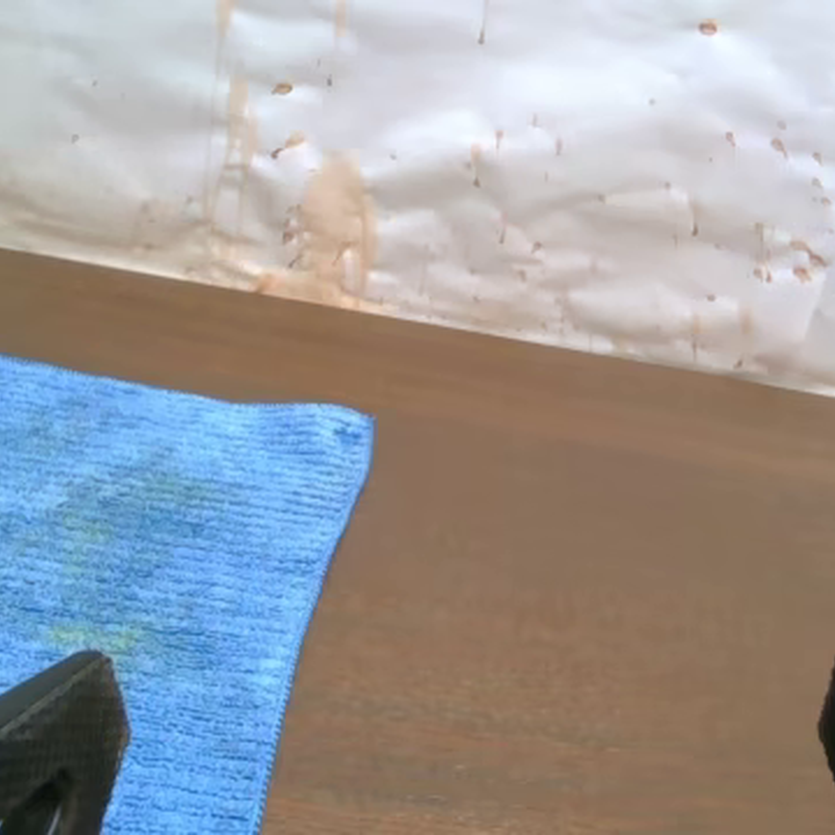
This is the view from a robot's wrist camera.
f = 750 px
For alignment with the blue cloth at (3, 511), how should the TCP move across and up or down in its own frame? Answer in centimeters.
Left by 22.4 centimetres; down by 12.0 centimetres

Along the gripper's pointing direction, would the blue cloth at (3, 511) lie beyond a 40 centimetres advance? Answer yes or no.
No

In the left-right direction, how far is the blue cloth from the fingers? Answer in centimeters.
Left by 22.4 centimetres

